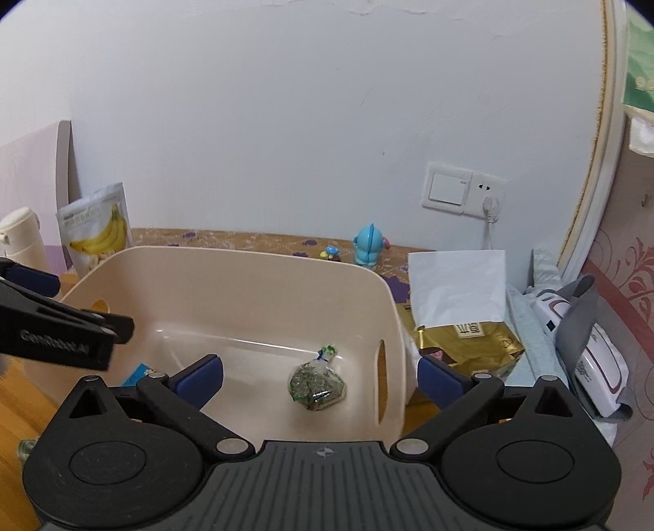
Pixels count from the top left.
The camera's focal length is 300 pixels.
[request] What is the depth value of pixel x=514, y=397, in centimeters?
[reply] About 7.7 cm.
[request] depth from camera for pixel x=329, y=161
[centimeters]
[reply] The depth is 50.8 cm.
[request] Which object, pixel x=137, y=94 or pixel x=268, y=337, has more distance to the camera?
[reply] I'd go with pixel x=137, y=94.
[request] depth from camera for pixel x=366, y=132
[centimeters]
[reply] The camera is 47.4 cm from pixel x=366, y=132.
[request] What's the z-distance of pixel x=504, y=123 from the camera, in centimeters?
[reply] Approximately 43.4 cm.
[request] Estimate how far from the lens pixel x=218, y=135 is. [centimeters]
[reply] About 48.3 cm.
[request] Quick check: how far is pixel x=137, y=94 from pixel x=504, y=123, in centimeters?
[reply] Estimated: 70.0 cm.
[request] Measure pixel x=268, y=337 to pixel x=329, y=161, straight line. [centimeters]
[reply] My estimate is 33.3 cm.
